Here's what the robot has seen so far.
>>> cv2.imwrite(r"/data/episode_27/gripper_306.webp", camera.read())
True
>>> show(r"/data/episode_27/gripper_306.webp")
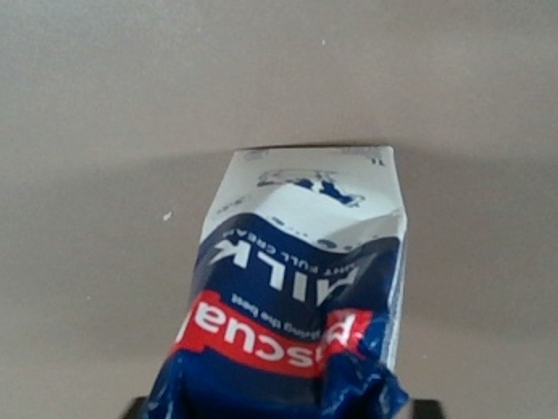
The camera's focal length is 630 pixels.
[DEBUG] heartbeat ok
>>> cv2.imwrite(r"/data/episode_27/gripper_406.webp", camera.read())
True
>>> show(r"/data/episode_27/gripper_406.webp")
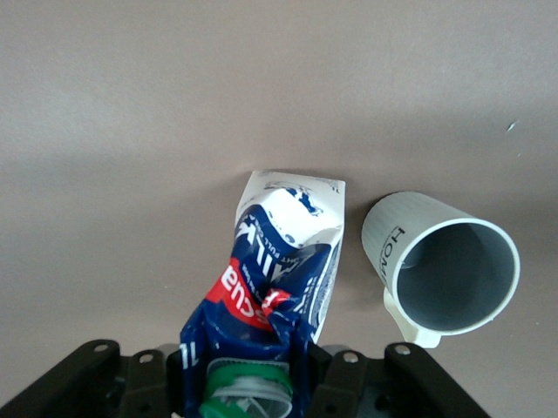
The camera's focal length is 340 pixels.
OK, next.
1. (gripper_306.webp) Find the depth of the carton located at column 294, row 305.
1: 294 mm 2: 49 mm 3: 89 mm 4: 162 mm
4: 162 mm
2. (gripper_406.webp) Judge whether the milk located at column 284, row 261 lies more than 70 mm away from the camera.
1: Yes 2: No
1: Yes
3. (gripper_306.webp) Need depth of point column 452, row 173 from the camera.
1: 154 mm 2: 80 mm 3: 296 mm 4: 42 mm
3: 296 mm
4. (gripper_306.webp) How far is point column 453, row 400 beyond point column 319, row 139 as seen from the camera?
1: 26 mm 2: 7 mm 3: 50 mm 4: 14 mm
3: 50 mm
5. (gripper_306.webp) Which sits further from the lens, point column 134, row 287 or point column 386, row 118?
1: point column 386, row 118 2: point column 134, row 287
2: point column 134, row 287
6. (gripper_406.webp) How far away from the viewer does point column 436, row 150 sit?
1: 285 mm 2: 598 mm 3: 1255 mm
1: 285 mm
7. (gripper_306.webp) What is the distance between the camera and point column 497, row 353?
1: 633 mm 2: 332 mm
2: 332 mm
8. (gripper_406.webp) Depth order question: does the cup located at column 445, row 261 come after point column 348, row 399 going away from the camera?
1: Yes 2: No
1: Yes
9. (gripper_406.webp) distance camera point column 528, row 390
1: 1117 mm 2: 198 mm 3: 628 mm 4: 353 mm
4: 353 mm
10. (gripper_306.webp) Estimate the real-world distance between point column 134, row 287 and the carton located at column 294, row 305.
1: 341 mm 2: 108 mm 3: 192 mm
3: 192 mm
